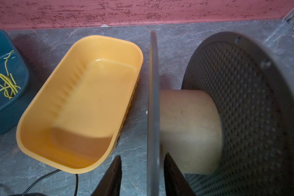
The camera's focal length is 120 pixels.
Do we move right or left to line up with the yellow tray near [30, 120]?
Left.
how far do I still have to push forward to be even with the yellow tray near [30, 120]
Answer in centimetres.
10.0 centimetres.
